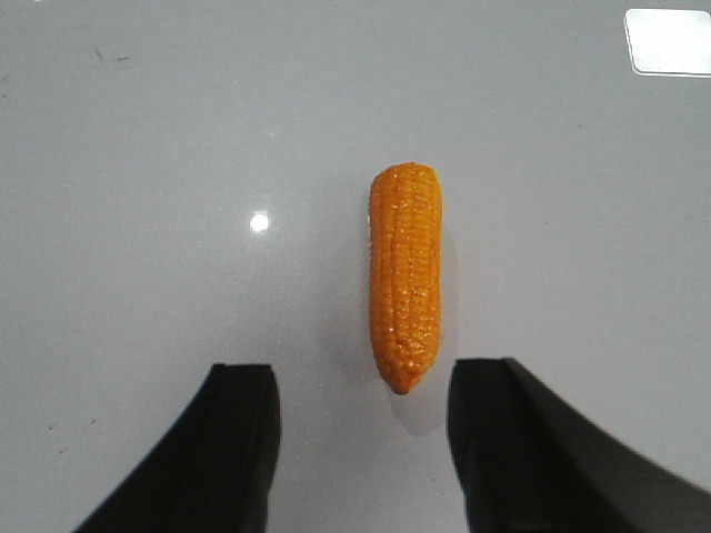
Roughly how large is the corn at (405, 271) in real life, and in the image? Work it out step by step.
True size ≈ 13.3 cm
Endpoints: (405, 163), (405, 393)
Apparent size = 393 - 163 = 230 px
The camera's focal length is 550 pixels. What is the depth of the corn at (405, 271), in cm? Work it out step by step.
Depth = focal length * true size / apparent size = 550 * 13.3 / 230 = 31.8 cm
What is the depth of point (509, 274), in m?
0.338
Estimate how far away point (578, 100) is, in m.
0.398
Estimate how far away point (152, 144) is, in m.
0.397
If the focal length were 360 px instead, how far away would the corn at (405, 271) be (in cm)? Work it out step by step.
Depth = focal length * true size / apparent size = 360 * 13.3 / 230 = 20.8 cm
